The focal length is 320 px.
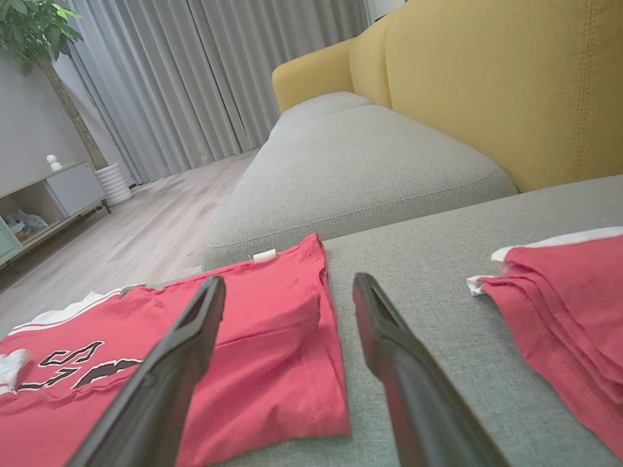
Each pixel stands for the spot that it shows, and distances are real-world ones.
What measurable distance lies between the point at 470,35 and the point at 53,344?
0.809 m

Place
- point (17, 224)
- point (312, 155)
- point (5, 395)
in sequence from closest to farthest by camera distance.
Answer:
1. point (5, 395)
2. point (312, 155)
3. point (17, 224)

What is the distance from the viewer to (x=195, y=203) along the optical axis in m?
2.224

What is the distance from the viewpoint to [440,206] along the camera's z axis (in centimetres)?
51.0

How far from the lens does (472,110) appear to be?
675 millimetres

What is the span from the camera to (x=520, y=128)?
525mm

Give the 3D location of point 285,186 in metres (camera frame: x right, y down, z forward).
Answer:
(-0.053, -0.093, 0.644)

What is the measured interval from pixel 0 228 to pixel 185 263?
1.427m

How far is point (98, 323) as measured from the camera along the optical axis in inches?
12.29

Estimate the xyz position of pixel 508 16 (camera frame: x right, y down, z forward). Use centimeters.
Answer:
(28.9, -32.0, 50.5)

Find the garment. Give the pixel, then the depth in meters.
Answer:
(258, 350), 0.190 meters

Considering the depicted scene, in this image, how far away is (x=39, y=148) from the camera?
2539 millimetres

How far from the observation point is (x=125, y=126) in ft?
11.333

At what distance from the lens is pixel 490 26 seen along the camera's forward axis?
55.8cm

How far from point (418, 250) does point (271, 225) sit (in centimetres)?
30.3

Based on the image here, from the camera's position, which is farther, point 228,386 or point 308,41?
point 308,41

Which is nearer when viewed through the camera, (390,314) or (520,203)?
(390,314)

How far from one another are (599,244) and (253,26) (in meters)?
3.610
